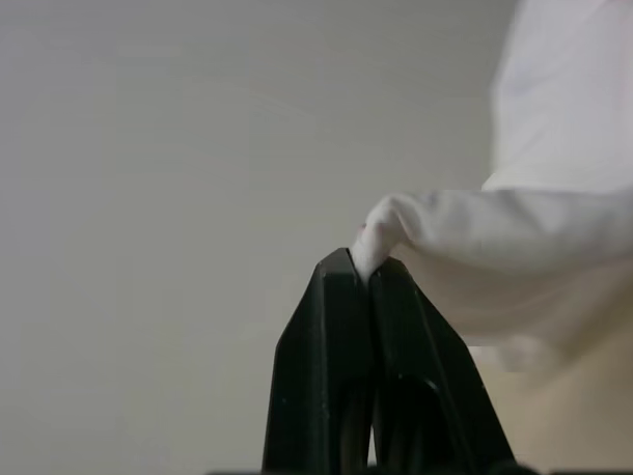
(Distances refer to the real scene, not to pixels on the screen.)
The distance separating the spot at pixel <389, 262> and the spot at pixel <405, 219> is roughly 1 cm.
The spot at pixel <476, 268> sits 9 cm from the camera.
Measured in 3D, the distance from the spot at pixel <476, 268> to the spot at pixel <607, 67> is 16 cm.
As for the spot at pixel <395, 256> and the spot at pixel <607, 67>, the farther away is the spot at pixel <607, 67>.
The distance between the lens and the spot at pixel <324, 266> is 8 cm.
